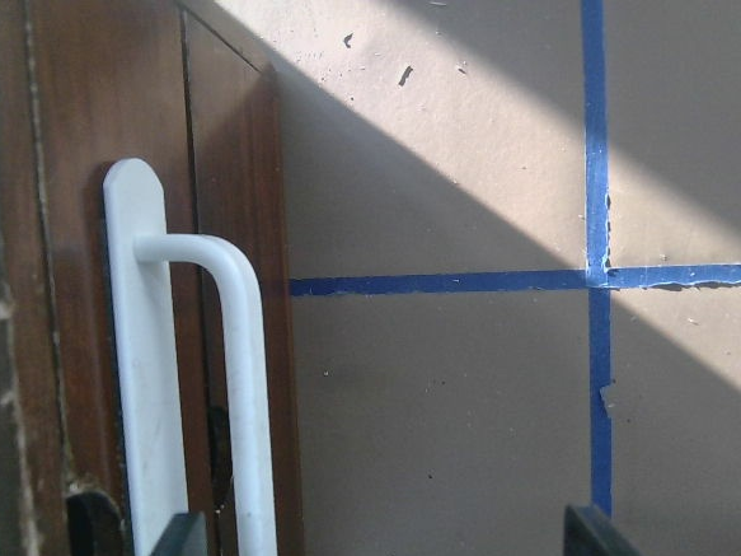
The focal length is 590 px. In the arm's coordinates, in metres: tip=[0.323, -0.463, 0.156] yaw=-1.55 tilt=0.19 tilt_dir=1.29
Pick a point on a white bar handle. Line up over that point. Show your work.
White bar handle: at (140, 247)
Spot straight below the gripper: (417, 400)
Offset right in the picture ≈ -0.061 m
Offset up in the picture ≈ 0.074 m
Picture right, in the arm's axes = (cos(yaw), sin(yaw)) = (cos(-1.55), sin(-1.55)) = (0.021, -1.000)
Picture up, in the arm's axes = (-sin(yaw), cos(yaw)) = (1.000, 0.021)
Move = offset right * picture right + offset up * picture up = -0.061 * (0.021, -1.000) + 0.074 * (1.000, 0.021) = (0.073, 0.063) m
Goal = tip + move = (0.323, -0.463) + (0.073, 0.063) = (0.396, -0.400) m
Distance to move = sqrt(0.073^2 + 0.063^2) = 0.096 m
Lined up before moving (within 0.02 m)? 0.096 >= 0.02, so no
